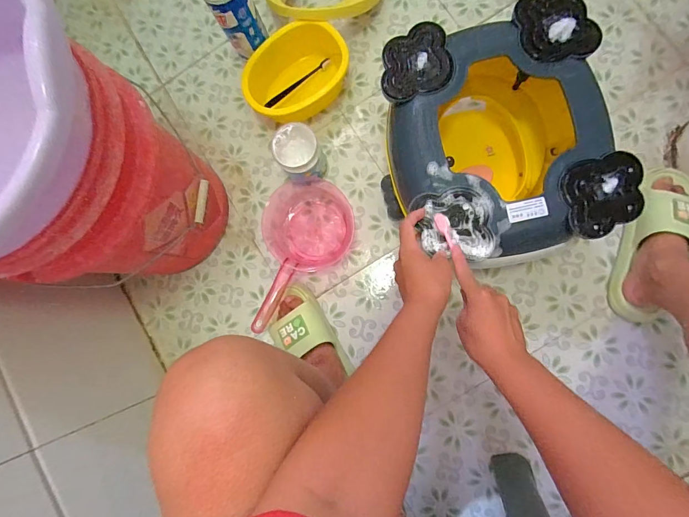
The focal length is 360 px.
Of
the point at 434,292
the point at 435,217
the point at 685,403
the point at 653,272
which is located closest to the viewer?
the point at 434,292

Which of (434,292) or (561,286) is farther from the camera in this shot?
(561,286)

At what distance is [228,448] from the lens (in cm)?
23.6

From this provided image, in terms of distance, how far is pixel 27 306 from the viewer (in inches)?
22.18

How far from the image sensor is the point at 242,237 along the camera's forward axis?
0.76 m

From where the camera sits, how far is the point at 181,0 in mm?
836

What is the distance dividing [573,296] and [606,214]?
0.26 m

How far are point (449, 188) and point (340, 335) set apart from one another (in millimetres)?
369

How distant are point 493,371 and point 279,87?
2.183 ft

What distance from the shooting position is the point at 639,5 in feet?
2.38

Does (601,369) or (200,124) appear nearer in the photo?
(601,369)

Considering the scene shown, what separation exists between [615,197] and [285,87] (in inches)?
24.32

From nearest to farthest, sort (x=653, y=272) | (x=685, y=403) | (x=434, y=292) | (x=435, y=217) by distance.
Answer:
1. (x=434, y=292)
2. (x=435, y=217)
3. (x=653, y=272)
4. (x=685, y=403)

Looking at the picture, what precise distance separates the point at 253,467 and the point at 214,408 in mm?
47

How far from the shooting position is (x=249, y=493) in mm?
233

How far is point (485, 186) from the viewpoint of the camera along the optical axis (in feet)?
1.59

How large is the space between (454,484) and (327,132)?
73.4cm

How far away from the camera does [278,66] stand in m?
0.72

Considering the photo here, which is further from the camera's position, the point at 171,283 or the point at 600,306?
the point at 171,283

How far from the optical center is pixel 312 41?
0.73 metres

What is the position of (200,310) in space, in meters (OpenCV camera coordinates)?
(-0.302, 0.109, 0.753)

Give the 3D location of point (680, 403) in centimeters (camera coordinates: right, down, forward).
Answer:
(59.7, 25.6, 63.7)

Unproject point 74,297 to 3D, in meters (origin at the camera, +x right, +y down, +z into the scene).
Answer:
(-0.495, 0.071, 0.659)
